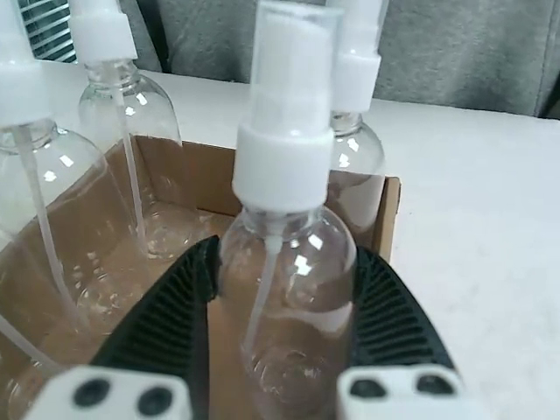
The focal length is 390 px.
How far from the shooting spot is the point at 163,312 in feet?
0.321

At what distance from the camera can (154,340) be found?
90 millimetres
